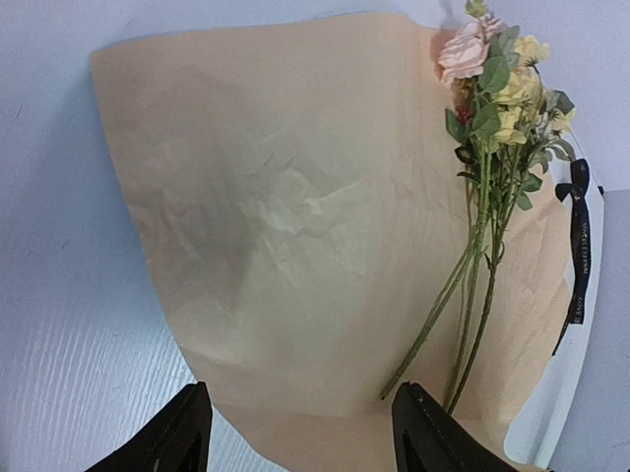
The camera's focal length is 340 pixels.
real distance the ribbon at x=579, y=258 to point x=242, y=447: 64.3 cm
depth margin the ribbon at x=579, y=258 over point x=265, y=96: 27.4 cm
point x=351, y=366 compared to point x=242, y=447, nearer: Point x=242, y=447
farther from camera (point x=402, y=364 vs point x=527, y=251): Point x=527, y=251
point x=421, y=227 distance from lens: 27.9 cm
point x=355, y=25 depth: 25.8 cm
